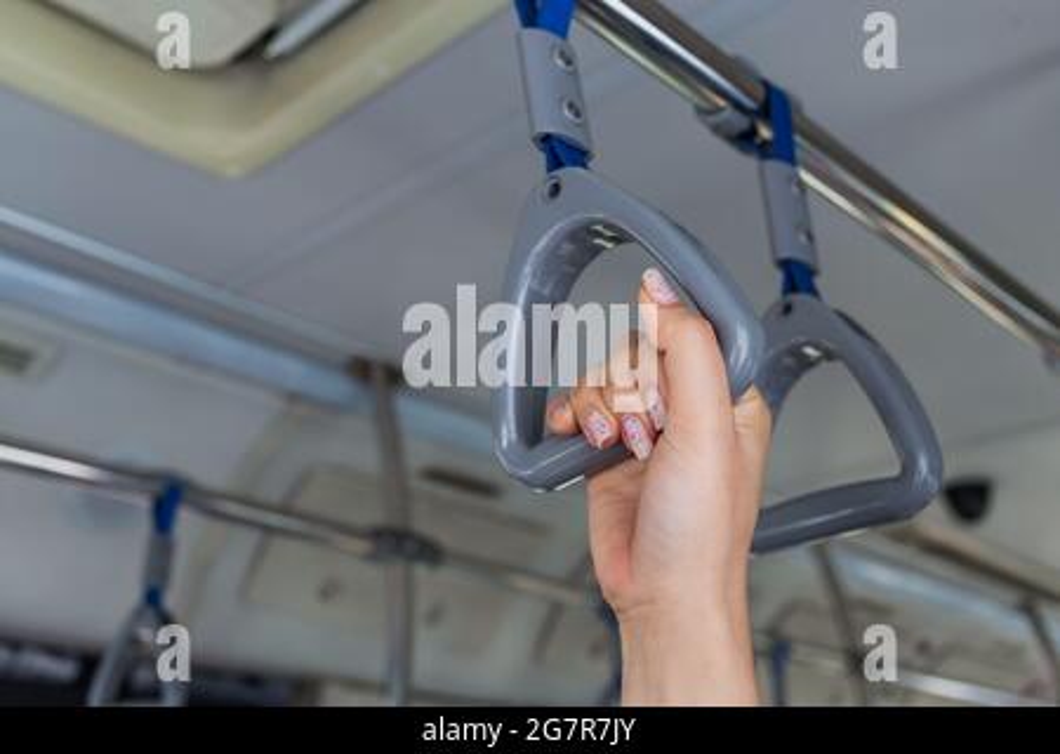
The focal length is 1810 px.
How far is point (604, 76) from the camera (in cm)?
119.1
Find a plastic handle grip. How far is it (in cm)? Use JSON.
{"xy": [550, 283], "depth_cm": 77.3}
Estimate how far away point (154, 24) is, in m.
1.177
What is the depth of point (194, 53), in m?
1.209
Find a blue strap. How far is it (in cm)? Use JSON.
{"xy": [790, 156], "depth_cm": 99.1}
